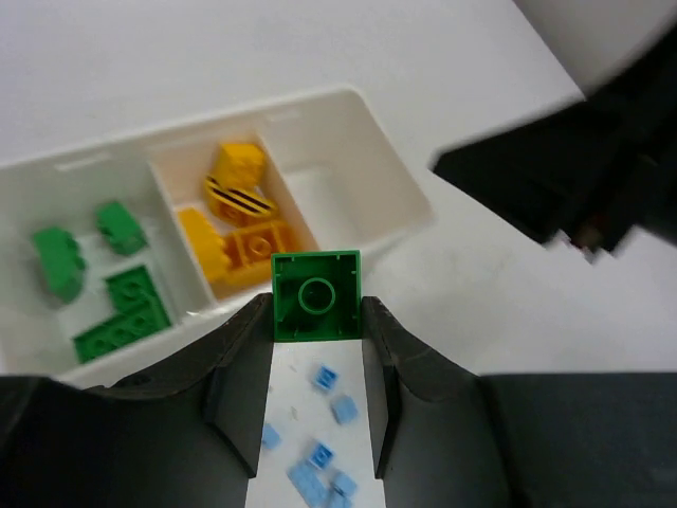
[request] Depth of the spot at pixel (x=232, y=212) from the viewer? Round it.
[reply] It's about 14 in away.
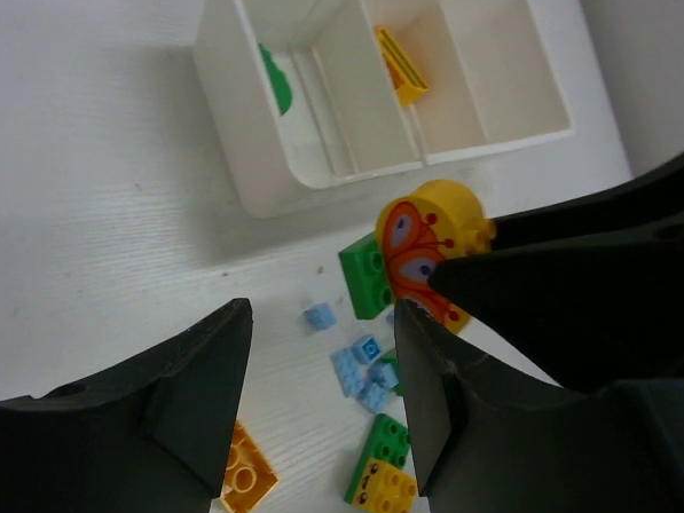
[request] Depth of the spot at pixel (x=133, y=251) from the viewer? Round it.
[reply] It's about 10 in away.
